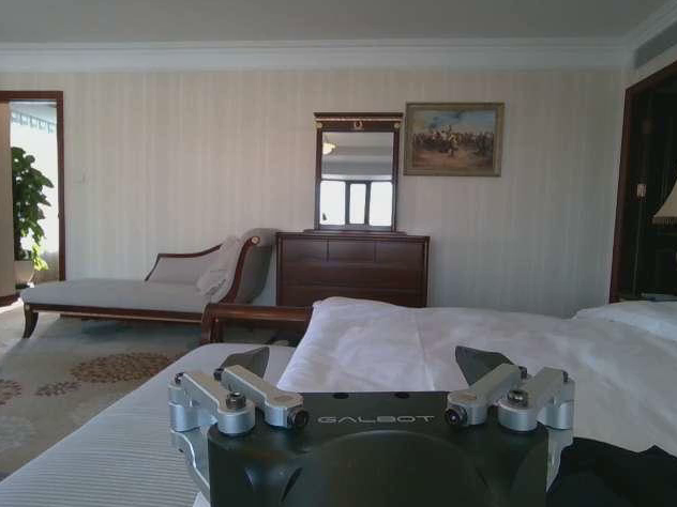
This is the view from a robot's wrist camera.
Query: Find the distance between point 399,224 and the camera. No need to be exact.
Result: Approximately 3.6 metres
Query: Find the distance between point 234,98 and the camera. No need to be exact.
Result: Approximately 3.7 metres
Query: Find the distance between point 239,29 and the camera. No need to be exact.
Result: Approximately 3.3 metres
Query: Find the distance between point 139,419 and the camera. No need to be exact.
Result: Approximately 1.0 metres
Query: Find the distance between point 377,149 and the camera. No need to be exact.
Result: Approximately 3.5 metres
Query: Find the distance between point 117,15 and the camera. No need to be exact.
Result: Approximately 3.2 metres
Query: Not the pixel distance, the real one: how far is point 59,195 from point 399,224? No need to be exact.
Result: Approximately 3.1 metres
